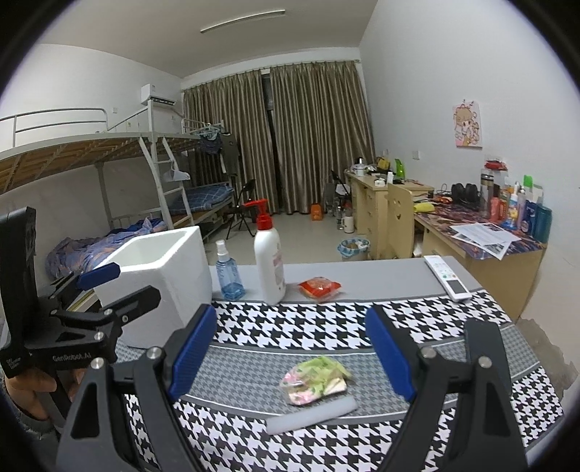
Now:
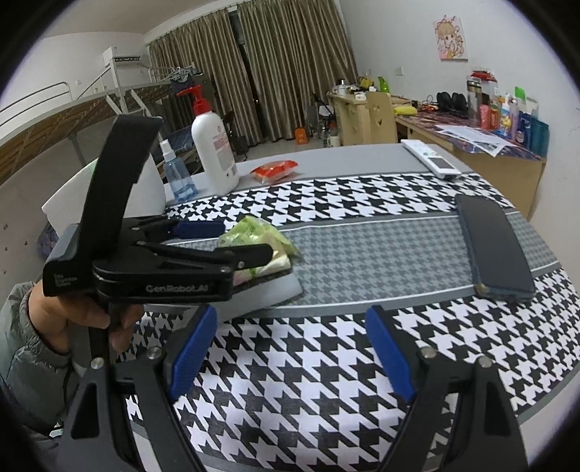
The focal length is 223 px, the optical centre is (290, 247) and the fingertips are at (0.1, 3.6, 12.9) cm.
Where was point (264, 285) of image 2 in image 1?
[330, 404]
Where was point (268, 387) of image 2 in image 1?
[337, 468]
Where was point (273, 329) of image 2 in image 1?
[338, 432]
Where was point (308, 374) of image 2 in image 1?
[362, 458]
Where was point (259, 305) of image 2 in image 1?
[327, 417]
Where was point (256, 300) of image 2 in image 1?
[324, 414]
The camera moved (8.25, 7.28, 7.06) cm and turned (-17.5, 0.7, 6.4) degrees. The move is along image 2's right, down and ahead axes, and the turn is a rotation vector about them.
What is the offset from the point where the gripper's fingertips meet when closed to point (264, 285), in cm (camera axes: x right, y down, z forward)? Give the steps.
Match in image 1: (330, 404)
Lens distortion: too large to triangulate
Estimated depth ≈ 18.4 cm
Right of the camera = (x - centre x) × depth / focal length = (264 - 290) × 18.4 / 223 = -2.1 cm
Down from the camera = (y - centre y) × depth / focal length = (285 - 247) × 18.4 / 223 = 3.1 cm
From the fingertips = (right, down, depth) - fingertips = (-2.1, 3.1, 18.4) - (0.1, 3.6, 12.9) = (-2.2, -0.5, 5.5) cm
Would the fingertips close on that exact spot? no
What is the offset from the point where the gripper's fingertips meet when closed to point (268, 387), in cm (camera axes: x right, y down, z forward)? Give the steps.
Match in image 1: (337, 468)
Lens distortion: too large to triangulate
Estimated depth ≈ 12.7 cm
Right of the camera ≈ -1.5 cm
Down from the camera ≈ 9.4 cm
From the fingertips = (right, down, depth) - fingertips = (-1.5, 9.4, 12.7) - (0.1, 3.6, 12.9) = (-1.6, 5.8, -0.2) cm
Would the fingertips close on that exact spot? no
